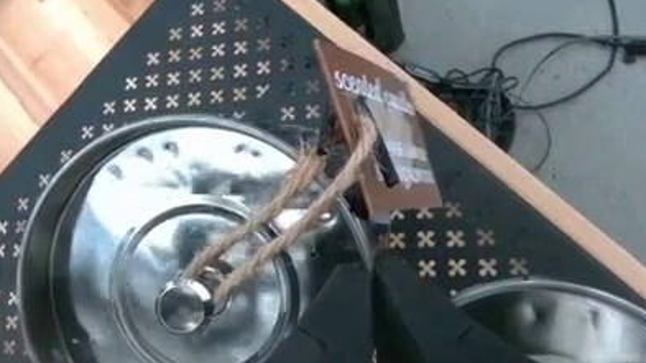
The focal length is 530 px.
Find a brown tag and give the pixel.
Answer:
(383,138)

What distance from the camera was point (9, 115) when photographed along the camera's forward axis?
0.441 m

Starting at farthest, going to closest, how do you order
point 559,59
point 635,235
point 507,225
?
point 559,59
point 635,235
point 507,225

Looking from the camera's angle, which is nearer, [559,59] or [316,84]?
[316,84]

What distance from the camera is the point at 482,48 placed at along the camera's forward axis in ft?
4.035

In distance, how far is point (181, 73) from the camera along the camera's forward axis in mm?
244

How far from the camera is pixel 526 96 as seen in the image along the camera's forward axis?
1.183m

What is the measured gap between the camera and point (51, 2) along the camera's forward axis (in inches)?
17.89

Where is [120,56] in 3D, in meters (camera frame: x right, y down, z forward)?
(-0.096, -0.059, 0.254)

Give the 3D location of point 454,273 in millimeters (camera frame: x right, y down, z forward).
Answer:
(50, 35, 202)

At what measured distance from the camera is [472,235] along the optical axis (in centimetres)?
20.3

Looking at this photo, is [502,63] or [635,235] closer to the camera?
[635,235]

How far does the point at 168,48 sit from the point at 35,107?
9.78 inches

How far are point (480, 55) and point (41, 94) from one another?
1.013 meters

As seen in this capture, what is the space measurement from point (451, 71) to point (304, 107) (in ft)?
3.540

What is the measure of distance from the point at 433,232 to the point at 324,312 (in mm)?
135

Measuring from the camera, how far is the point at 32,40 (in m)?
0.451

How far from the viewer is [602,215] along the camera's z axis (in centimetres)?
110.4
